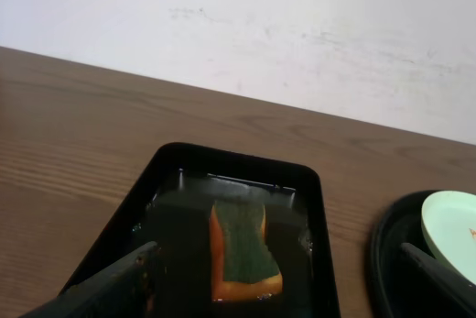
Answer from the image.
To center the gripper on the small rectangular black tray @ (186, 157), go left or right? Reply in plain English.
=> To reach the small rectangular black tray @ (186, 157), the hand has to go left.
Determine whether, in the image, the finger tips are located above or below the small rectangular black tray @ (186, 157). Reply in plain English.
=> The finger tips appear below the small rectangular black tray @ (186, 157) in the image.
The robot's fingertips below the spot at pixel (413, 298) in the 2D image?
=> No.
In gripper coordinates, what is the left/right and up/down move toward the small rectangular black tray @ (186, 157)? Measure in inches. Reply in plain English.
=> The sideways and vertical offset from the gripper's axis to the small rectangular black tray @ (186, 157) is 4.3 in to the left and 3.4 in down.
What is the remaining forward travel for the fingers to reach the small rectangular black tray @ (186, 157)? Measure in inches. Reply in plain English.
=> The along-axis distance from the fingertips to the small rectangular black tray @ (186, 157) works out to 9.6 in.
